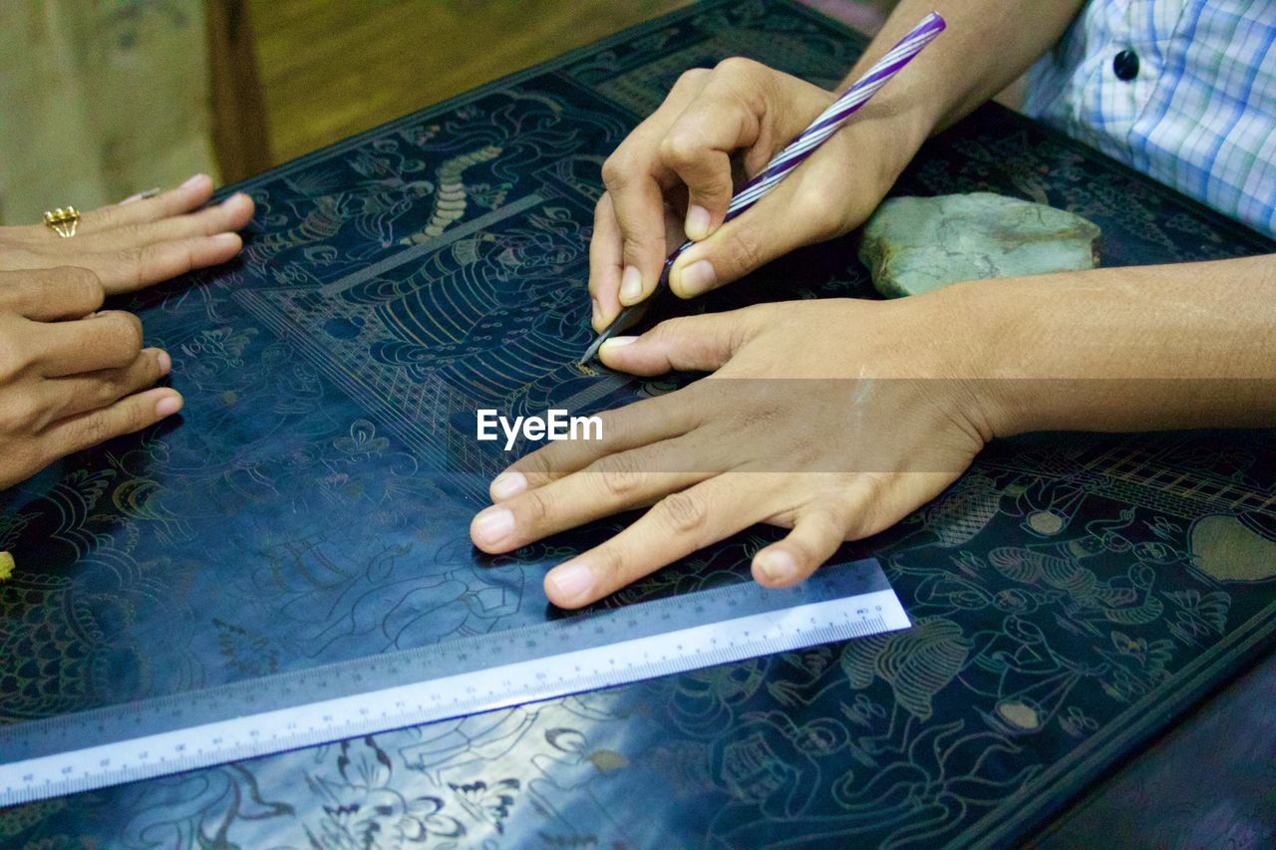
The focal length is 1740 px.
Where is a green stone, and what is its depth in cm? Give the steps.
Position in the image: (970, 242)
Opposite edges: (860, 248), (1098, 235)
Apparent span = √((1098 − 860)² + (248 − 235)²) = 238 px
True span ≈ 7.9 cm
Distance = focal length × true span / apparent span = 1740 × 7.9 / 238 = 57.8 cm
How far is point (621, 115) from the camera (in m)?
0.666
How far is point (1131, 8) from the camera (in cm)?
62.0
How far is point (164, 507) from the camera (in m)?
0.516
